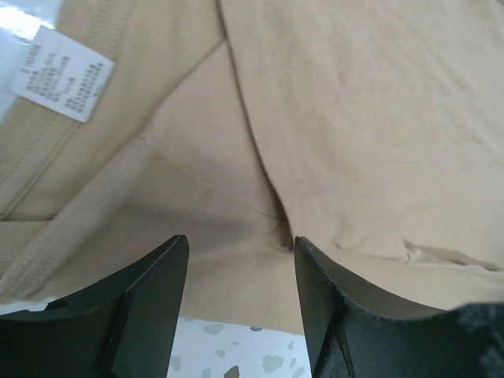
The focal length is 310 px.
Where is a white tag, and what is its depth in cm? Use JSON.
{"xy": [61, 75], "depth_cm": 13.6}
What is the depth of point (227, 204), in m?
0.184
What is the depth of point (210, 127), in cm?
16.9
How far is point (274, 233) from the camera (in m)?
0.203
